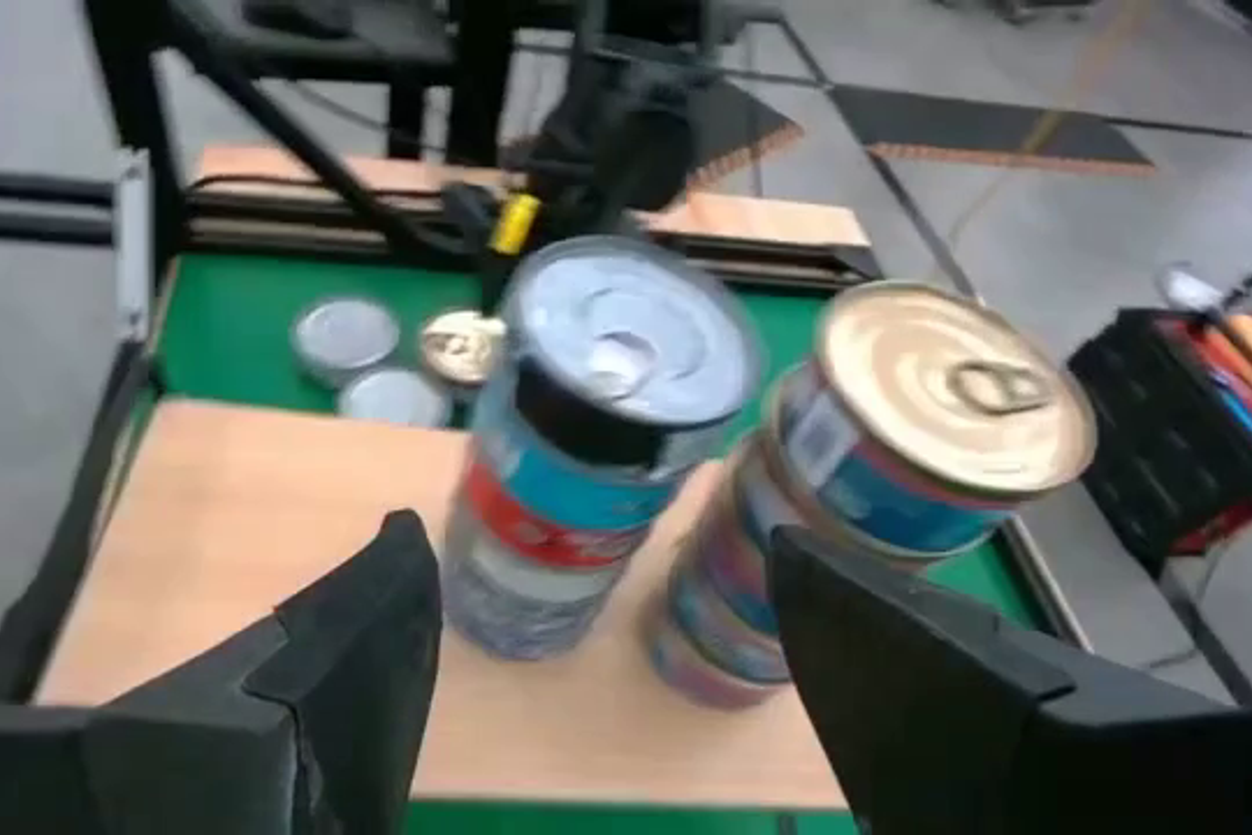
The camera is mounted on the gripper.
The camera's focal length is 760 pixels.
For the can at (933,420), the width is 74 mm.
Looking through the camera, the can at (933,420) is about 225 mm away.
